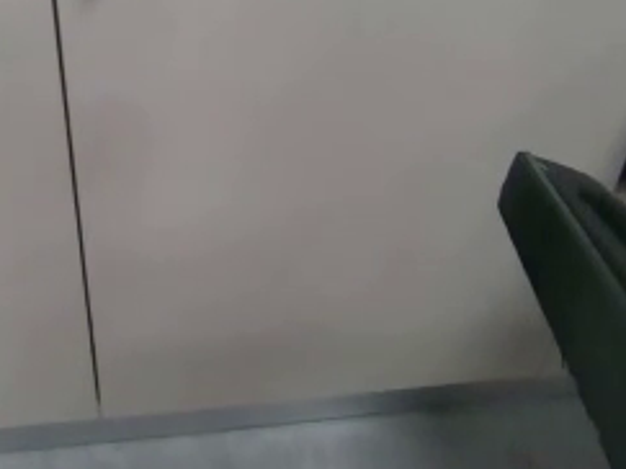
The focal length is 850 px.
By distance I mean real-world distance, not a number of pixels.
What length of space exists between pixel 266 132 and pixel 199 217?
0.269 ft

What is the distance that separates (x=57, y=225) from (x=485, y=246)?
13.21 inches

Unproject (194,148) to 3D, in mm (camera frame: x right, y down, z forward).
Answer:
(-82, -58, 563)

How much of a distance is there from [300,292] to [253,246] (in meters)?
0.068

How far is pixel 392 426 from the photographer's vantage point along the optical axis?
2.918ft

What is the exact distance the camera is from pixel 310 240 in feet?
2.129

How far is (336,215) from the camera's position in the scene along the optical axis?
0.638 metres

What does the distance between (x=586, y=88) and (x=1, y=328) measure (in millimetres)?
456

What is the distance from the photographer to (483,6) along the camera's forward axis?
0.555 m

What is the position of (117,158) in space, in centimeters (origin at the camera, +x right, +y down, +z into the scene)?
(-13.2, -5.1, 55.0)

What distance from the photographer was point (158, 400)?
732mm

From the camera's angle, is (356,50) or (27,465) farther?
(27,465)

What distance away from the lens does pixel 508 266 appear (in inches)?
28.57

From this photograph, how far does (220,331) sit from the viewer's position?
2.266 ft

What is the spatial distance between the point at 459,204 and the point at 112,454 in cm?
41.8

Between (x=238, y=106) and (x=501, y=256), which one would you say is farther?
(x=501, y=256)

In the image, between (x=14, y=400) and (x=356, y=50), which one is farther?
(x=14, y=400)

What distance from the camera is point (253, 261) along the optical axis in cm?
64.8

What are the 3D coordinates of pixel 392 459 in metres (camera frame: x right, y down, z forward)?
(0.072, 0.221, 0.860)

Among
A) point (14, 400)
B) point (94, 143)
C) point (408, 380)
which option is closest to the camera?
point (94, 143)

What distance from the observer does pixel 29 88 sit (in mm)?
498

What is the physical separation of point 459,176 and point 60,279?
0.991ft

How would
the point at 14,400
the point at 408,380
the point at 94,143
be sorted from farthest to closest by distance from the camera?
the point at 408,380, the point at 14,400, the point at 94,143
